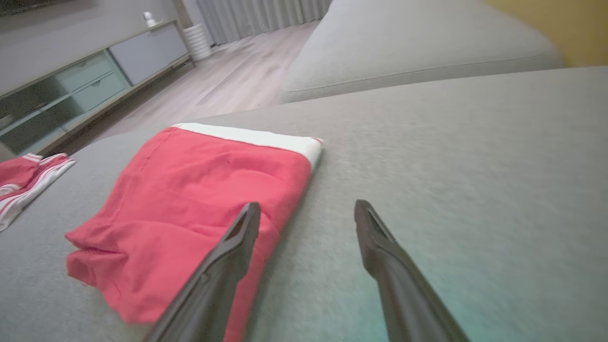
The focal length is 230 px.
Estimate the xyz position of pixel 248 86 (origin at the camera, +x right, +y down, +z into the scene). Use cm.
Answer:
(-40.8, -75.3, 169.4)

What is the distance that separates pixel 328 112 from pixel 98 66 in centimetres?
230.9

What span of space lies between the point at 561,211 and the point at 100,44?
9.859 feet

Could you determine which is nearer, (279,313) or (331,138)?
(279,313)

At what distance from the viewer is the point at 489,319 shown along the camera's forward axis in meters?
0.10

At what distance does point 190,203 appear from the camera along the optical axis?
0.16 metres

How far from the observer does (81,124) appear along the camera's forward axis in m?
1.62

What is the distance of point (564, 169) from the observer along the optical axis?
0.14 m

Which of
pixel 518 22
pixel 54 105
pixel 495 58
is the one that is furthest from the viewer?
pixel 54 105

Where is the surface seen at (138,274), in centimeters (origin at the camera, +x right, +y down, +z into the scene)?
(-9.0, 4.6, 12.6)

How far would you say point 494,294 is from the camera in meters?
0.11

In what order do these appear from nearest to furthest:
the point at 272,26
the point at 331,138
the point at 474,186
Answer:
1. the point at 474,186
2. the point at 331,138
3. the point at 272,26

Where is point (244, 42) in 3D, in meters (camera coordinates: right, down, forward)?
(-0.790, -1.961, 3.079)

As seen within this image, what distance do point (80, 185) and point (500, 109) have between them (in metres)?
0.50

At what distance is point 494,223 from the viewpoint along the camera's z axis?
0.13 m

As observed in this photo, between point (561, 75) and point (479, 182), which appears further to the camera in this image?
point (561, 75)

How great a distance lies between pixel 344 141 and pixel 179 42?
3.04 m

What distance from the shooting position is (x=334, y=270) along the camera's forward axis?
13.6 centimetres

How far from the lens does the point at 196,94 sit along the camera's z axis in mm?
1870

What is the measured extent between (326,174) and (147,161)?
151 mm

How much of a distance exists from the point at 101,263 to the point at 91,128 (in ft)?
8.36

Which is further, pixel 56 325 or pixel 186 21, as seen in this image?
pixel 186 21

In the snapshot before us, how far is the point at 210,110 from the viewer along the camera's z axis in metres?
1.53
